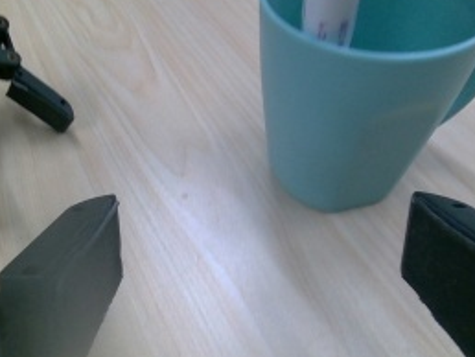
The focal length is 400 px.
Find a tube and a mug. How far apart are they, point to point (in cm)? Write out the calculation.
Tube: pixel (332, 4), depth: about 12.4 cm
Mug: pixel (372, 102), depth: about 13.9 cm
Gap across the image: about 3.2 cm
Depth gap = 13.9 - 12.4 = 1.5 cm
Total distance = sqrt(gap across the image^2 + depth gap^2) = sqrt(3.2^2 + 1.5^2) = 3.5 cm
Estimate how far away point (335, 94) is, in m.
0.14
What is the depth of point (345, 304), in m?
0.18
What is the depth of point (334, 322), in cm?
17.5
